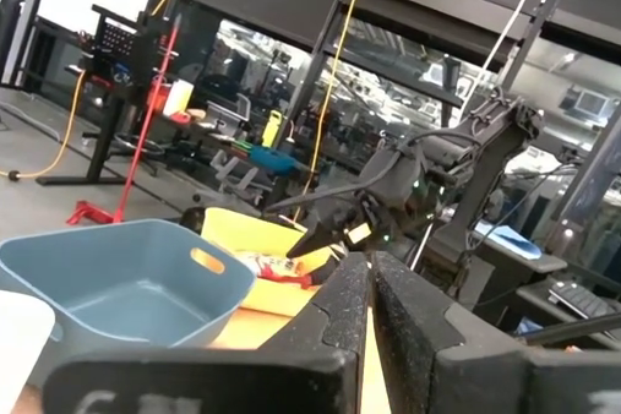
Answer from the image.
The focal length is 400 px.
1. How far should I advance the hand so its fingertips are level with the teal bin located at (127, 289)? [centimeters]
28.9 cm.
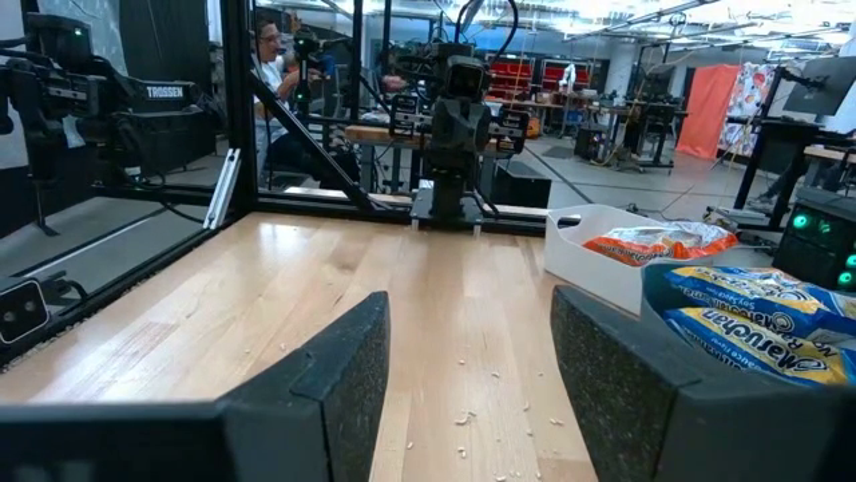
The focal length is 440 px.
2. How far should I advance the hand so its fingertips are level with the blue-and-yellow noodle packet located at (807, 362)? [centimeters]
16.4 cm.
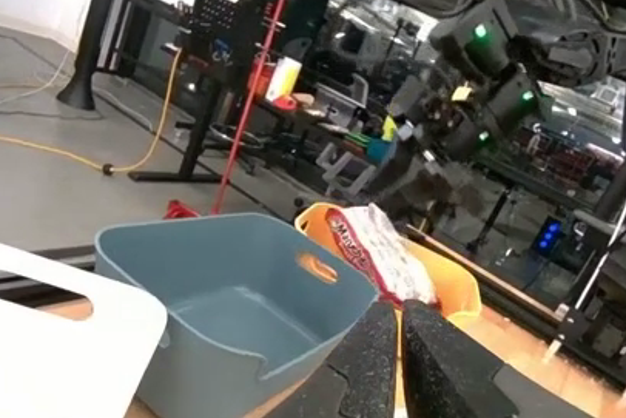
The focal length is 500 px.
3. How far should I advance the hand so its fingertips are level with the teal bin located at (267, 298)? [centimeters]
35.6 cm.
